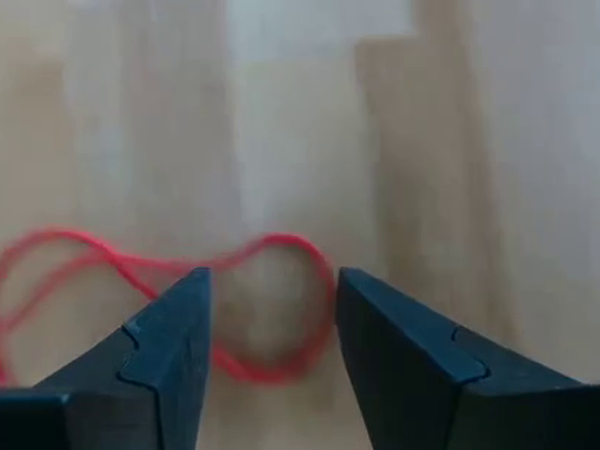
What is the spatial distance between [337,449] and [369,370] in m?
0.030

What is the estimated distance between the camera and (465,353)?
0.072 m

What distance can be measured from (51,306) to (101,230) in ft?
0.075

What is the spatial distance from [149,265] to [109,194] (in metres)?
0.020

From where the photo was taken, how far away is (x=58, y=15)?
0.372 feet

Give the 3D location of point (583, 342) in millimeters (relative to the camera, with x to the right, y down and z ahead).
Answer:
(59, 25, 109)

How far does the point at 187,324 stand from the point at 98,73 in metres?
0.073

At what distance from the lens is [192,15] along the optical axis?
113 millimetres

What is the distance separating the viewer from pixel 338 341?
0.110 meters

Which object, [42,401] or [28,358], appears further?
[28,358]

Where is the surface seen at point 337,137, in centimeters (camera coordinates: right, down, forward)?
(0.8, -2.0, 11.1)

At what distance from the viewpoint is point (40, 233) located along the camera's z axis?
112 millimetres

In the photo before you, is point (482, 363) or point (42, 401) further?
point (482, 363)

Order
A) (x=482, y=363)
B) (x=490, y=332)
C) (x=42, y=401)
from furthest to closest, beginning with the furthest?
(x=490, y=332) → (x=482, y=363) → (x=42, y=401)

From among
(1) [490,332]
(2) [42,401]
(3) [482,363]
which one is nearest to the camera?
(2) [42,401]

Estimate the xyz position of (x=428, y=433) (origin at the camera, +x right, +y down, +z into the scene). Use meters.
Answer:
(0.018, 0.030, 0.072)

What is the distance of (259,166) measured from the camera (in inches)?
4.39

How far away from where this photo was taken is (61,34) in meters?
0.113

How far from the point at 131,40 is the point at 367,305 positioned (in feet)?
0.277

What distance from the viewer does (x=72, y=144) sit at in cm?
11.3

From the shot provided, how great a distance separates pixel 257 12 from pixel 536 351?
0.099m

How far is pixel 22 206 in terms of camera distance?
0.113 m

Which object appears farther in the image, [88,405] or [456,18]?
[456,18]
